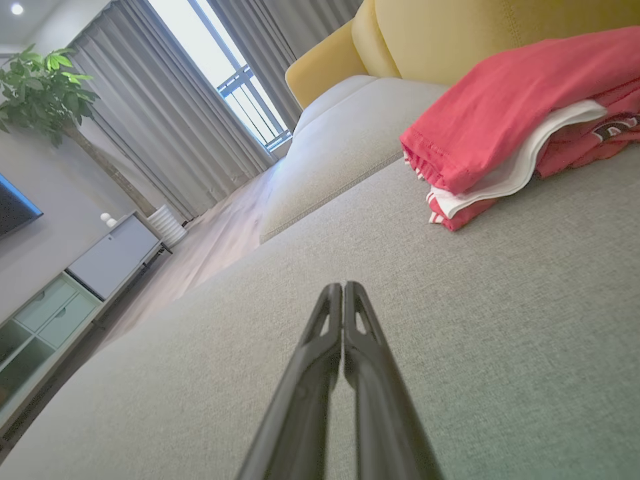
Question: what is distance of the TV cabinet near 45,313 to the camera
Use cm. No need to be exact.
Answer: 194 cm

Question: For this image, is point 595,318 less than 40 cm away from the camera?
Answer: yes

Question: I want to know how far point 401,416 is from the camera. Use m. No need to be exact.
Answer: 0.06 m

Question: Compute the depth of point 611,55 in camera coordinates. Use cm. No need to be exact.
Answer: 21 cm

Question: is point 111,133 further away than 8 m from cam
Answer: no

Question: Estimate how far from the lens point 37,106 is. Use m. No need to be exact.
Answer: 2.78 m

